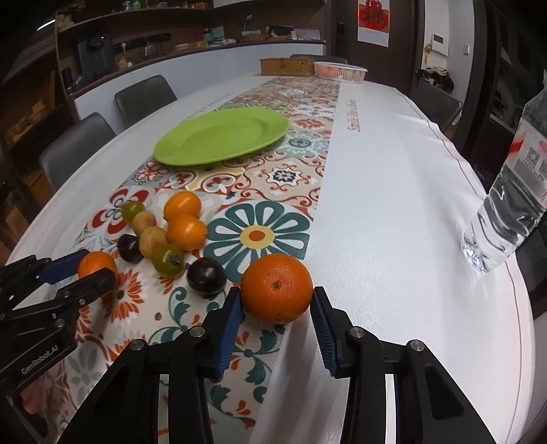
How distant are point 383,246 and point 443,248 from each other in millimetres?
73

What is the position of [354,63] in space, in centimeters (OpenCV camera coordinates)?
(81.4, -180.3, 153.9)

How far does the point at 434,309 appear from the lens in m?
0.126

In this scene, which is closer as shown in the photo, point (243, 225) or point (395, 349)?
point (395, 349)

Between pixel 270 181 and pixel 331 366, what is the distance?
196 millimetres

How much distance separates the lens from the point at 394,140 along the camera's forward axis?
1.014ft

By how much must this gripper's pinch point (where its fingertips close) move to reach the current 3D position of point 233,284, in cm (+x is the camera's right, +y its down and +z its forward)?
(-3.3, 0.0, 2.1)

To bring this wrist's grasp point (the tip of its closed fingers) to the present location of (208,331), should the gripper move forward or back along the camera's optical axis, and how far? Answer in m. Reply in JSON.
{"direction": "back", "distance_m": 0.054}

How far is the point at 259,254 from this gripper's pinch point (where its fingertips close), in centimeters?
4.5

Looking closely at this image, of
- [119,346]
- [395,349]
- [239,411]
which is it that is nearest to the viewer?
[395,349]

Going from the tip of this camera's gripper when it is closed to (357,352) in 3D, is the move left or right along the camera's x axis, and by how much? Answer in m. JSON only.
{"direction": "right", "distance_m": 0.029}

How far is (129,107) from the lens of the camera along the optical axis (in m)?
0.731

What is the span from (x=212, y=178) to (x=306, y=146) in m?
0.140

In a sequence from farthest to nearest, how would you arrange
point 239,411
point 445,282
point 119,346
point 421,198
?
1. point 421,198
2. point 445,282
3. point 119,346
4. point 239,411

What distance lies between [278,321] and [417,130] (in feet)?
1.652

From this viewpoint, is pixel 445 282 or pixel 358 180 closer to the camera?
pixel 445 282

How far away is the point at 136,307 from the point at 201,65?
178.1 cm

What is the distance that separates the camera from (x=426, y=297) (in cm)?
13.3

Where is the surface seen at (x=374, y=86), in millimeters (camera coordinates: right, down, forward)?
(455, -697, 725)

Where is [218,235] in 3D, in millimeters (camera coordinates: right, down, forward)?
(-51, 0, 181)

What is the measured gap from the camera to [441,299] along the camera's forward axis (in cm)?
13.0

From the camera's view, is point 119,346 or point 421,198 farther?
point 421,198

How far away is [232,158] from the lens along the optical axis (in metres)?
0.265

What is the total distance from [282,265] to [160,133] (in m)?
0.442

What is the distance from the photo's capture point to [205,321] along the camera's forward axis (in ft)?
0.270

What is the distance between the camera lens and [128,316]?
131 millimetres

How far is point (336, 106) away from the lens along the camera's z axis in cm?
42.4
